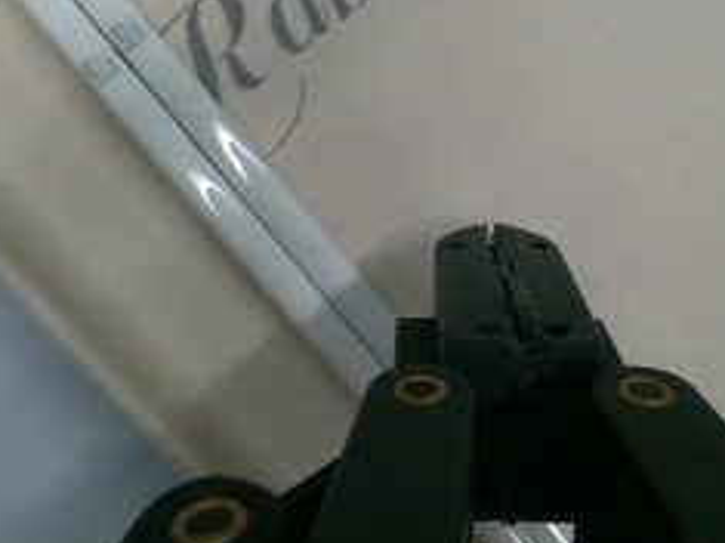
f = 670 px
Find which of point <411, 331> and the chopsticks at <165, 118> lies farther from the camera. Answer: the chopsticks at <165, 118>
Camera distance of point <384, 53>? Answer: 13.0 cm
ok so point <63, 439> and point <455, 396>, which one is further away from the camera in this shot Answer: point <63, 439>
Find the depth of point <143, 439>. Answer: 11.4 cm
How far back from the lens is point <254, 300>? Answer: 11.9 cm
